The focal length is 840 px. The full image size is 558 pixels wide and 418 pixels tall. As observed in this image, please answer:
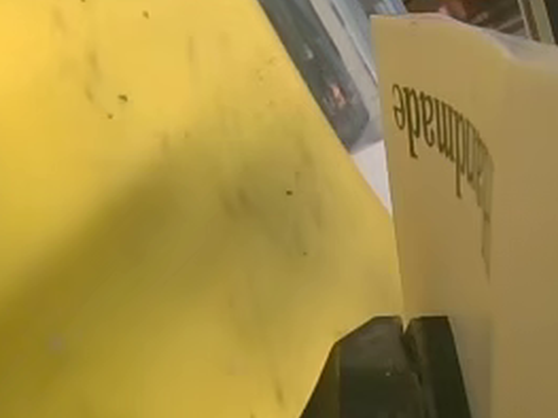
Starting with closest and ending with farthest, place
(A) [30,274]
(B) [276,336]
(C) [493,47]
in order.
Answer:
(C) [493,47] → (A) [30,274] → (B) [276,336]

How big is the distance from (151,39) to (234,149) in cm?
4.8

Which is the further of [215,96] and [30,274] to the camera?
[215,96]

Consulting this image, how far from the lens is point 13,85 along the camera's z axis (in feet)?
0.68

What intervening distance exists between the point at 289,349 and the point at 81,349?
10.1 cm

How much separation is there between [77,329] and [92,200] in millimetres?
41

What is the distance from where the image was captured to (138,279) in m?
0.21

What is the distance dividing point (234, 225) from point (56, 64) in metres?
0.08

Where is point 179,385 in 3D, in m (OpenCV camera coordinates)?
(-0.024, 0.044, 0.207)

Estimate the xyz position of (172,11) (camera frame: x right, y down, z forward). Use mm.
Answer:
(-39, -73, 319)

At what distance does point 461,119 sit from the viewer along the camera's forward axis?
0.227ft

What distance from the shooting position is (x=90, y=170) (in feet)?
0.72

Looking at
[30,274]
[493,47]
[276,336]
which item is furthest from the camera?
[276,336]

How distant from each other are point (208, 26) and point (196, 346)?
6.52 inches

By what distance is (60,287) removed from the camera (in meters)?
0.19

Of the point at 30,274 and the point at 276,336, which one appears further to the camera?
the point at 276,336

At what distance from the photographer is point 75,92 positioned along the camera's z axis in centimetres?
23.1

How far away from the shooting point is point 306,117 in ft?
1.37

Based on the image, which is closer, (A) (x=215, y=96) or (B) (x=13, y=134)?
(B) (x=13, y=134)

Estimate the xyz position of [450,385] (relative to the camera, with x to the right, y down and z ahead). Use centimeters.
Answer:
(1.5, 1.5, 7.0)

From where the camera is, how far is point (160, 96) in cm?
27.5

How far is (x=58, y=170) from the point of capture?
0.21 metres
